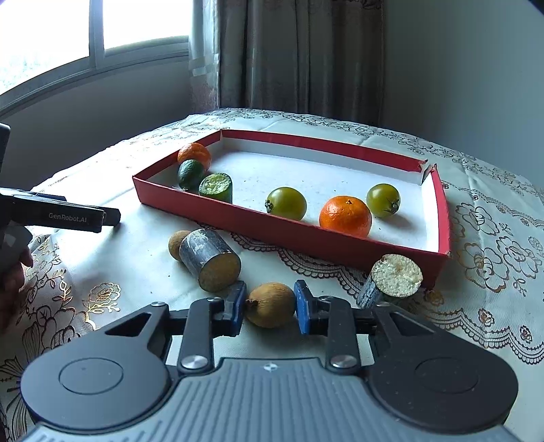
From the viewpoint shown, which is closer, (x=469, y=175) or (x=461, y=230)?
(x=461, y=230)

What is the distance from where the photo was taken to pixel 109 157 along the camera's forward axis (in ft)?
1.380

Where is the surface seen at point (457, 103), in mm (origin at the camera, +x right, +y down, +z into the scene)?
(801, -521, 771)

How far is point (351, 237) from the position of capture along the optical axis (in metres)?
0.166

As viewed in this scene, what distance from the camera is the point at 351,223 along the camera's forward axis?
0.187 m

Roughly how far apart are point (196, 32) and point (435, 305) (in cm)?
97.3

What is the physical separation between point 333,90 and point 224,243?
100.9 cm

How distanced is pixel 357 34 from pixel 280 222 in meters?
1.170

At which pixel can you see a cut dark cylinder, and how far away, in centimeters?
[209,260], 15.6 centimeters

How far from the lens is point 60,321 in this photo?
4.95 inches

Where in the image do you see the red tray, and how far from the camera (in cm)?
(292, 234), 19.0 cm

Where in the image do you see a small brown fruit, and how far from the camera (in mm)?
[270, 304], 138 mm

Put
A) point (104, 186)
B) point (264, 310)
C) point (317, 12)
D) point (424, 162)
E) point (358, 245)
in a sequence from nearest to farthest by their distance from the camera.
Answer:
point (264, 310) < point (358, 245) < point (424, 162) < point (104, 186) < point (317, 12)

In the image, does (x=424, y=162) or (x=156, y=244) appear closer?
(x=156, y=244)

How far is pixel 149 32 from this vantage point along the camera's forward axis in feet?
2.180

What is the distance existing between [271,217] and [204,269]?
2.49 inches

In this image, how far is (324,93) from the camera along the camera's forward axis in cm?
90.8

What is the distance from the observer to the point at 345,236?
0.550 ft

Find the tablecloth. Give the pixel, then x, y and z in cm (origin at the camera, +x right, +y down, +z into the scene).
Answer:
(135, 268), at (-10.9, 3.5, 18.5)

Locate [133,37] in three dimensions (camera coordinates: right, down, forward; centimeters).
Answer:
(-50.1, -69.5, 64.6)

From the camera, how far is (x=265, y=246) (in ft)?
0.688
